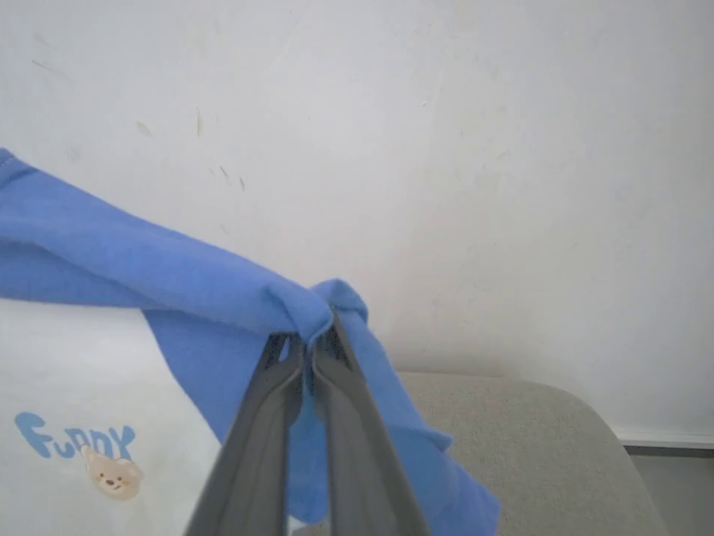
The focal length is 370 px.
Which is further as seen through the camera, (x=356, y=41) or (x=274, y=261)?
(x=274, y=261)

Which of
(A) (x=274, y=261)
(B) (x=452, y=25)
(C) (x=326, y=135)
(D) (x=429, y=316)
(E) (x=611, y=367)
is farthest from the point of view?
(E) (x=611, y=367)

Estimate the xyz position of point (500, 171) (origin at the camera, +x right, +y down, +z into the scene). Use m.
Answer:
(0.151, -0.103, 0.413)

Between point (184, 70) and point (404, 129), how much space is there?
0.22 metres

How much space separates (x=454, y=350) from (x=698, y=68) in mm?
436

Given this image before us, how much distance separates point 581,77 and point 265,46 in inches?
11.38

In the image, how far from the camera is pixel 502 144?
1.290 feet

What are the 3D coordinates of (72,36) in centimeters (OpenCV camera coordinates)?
(-26.1, -21.5, 29.9)

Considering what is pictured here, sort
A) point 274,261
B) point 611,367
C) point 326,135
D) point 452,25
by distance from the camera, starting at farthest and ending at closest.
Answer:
point 611,367 > point 274,261 > point 326,135 > point 452,25

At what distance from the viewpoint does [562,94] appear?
36.4cm

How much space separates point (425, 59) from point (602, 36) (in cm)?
15.1

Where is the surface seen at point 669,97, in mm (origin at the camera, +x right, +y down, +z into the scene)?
(292, -161, 370)

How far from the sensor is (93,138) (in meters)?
0.36

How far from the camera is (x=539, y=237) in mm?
472

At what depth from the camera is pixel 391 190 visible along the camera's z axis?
0.42 m

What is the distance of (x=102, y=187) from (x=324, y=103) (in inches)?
11.02

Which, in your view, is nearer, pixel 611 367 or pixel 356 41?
pixel 356 41

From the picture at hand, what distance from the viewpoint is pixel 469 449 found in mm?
395

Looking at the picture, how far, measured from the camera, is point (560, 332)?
0.59 meters

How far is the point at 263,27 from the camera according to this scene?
31.1cm

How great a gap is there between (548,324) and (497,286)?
12.1cm

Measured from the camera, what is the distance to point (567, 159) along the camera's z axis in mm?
407

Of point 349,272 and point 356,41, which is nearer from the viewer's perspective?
point 356,41
